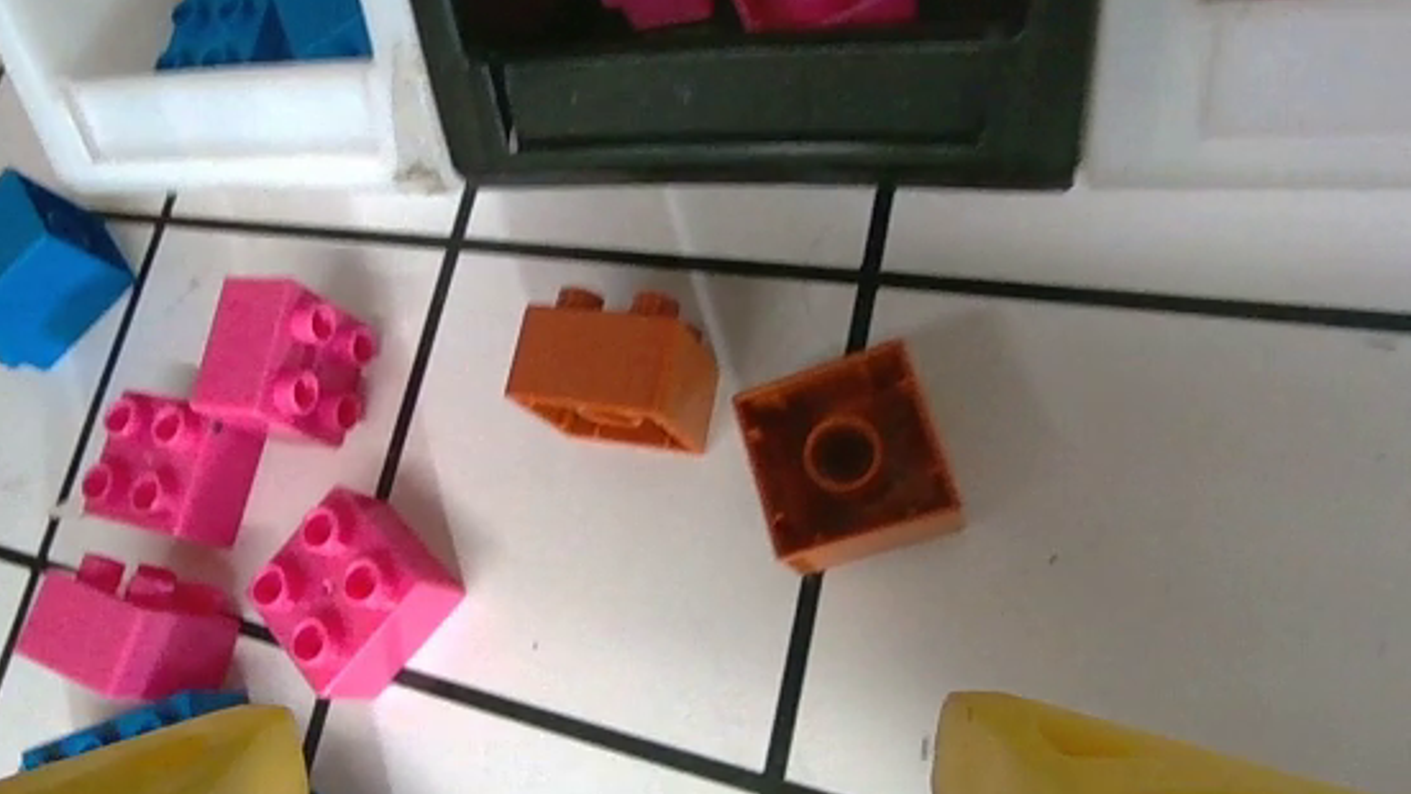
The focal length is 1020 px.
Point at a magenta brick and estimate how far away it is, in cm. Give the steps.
Position in the image: (288, 357)
Edge pixels: (208, 336), (363, 380)
Size in pixels = sqrt((363 - 208)**2 + (380 - 336)**2) = 161 px
Real size ~ 3.7 cm
Distance from the camera = focal length * real size / size in pixels = 1020 * 3.7 / 161 = 23.4 cm
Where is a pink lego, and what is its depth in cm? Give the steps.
Position in the image: (354, 590)
Edge pixels: (292, 656), (414, 534)
Size in pixels = sqrt((414 - 292)**2 + (656 - 534)**2) = 173 px
Real size ~ 3.4 cm
Distance from the camera = focal length * real size / size in pixels = 1020 * 3.4 / 173 = 20.0 cm
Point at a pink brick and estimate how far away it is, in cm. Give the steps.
Position in the image: (172, 472)
Edge pixels: (105, 448), (250, 490)
Size in pixels = sqrt((250 - 105)**2 + (490 - 448)**2) = 151 px
Real size ~ 3.7 cm
Distance from the camera = focal length * real size / size in pixels = 1020 * 3.7 / 151 = 25.0 cm
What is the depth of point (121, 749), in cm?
8.0
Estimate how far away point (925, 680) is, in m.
0.179
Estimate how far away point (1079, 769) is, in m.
0.073
